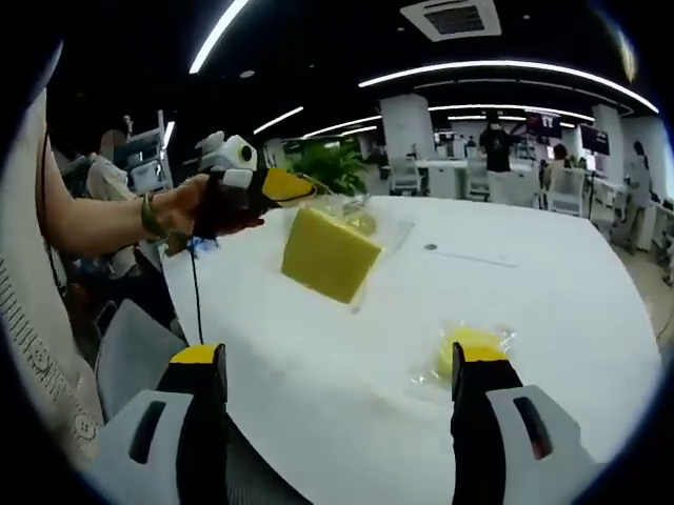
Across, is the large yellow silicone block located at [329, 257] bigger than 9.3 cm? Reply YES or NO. NO.
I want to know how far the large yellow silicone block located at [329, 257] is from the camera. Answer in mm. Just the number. 193
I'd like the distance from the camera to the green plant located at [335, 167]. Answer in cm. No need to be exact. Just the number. 78
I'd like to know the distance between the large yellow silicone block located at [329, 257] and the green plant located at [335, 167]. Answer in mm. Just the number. 660
